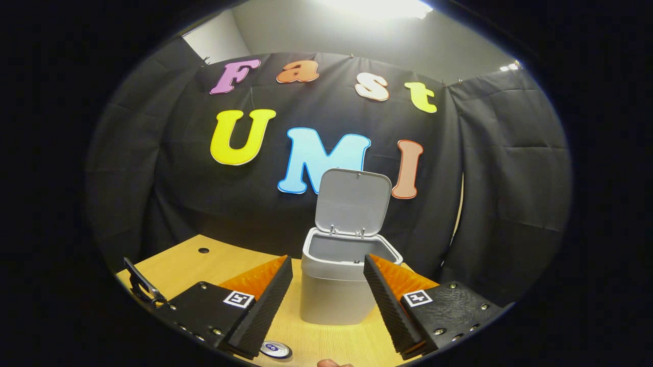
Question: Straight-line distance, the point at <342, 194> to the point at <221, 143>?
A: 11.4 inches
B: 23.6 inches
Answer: B

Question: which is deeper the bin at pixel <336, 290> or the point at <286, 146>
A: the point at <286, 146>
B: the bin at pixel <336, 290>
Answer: A

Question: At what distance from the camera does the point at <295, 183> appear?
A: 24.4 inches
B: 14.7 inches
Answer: A

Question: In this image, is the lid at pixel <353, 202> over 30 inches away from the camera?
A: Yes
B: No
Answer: B

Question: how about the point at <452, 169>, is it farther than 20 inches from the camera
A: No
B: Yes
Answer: B

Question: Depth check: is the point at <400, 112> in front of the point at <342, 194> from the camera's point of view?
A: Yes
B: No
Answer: B

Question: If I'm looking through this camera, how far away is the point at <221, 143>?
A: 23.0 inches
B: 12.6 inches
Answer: A

